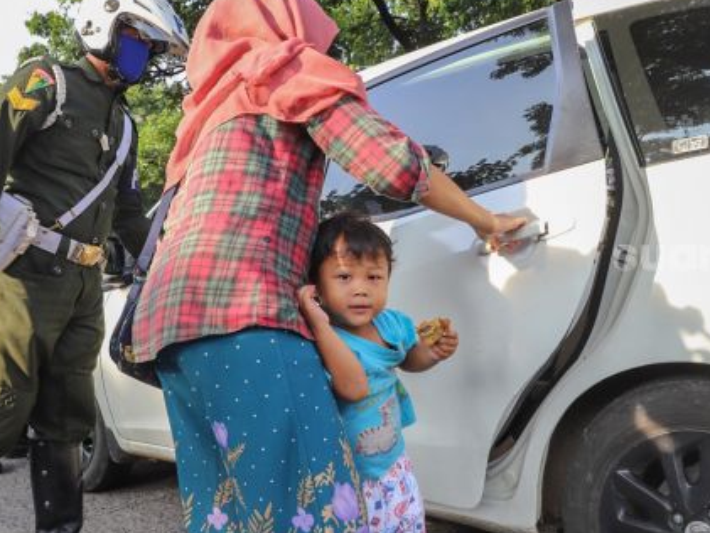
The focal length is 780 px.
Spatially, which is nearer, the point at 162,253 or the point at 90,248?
the point at 162,253

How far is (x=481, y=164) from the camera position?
84.0 inches

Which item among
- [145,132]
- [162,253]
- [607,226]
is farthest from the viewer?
[145,132]

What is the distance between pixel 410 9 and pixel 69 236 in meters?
9.71

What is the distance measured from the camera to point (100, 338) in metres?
2.51

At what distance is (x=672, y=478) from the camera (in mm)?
1648

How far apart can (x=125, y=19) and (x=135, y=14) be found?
4 cm

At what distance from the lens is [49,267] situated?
2.26m

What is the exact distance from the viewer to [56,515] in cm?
243

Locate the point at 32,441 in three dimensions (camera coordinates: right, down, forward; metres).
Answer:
(-1.02, 0.55, 2.45)

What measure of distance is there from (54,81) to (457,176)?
1208mm

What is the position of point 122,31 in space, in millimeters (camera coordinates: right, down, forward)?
(-680, -688, 2253)

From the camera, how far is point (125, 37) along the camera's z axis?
2.26 metres

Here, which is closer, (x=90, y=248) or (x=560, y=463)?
(x=560, y=463)

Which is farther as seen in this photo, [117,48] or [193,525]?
[117,48]

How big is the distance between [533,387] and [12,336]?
1.45 m

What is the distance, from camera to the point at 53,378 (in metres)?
2.38

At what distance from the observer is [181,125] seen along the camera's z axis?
4.90ft

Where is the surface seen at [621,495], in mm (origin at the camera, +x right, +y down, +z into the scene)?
(582, 499, 1728)

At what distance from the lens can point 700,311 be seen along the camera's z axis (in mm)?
1608

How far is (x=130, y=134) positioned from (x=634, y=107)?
1.59 meters

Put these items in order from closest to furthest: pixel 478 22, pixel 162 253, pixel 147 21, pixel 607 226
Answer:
pixel 162 253 → pixel 607 226 → pixel 147 21 → pixel 478 22

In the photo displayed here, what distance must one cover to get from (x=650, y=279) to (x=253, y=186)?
891 mm
